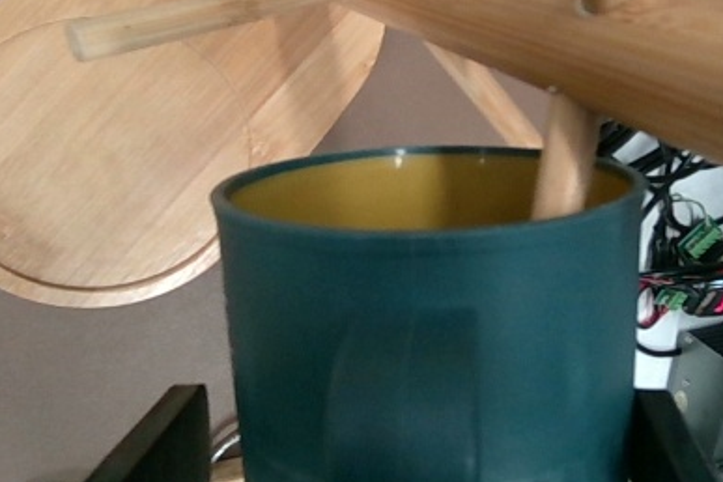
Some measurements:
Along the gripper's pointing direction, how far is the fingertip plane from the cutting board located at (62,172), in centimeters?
13.8 cm forward.
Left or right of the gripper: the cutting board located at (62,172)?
Hmm, left.
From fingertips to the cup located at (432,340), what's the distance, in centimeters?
7.1 cm away.
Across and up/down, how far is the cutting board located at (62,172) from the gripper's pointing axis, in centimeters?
You'd move 15.7 cm left and 4.4 cm up.
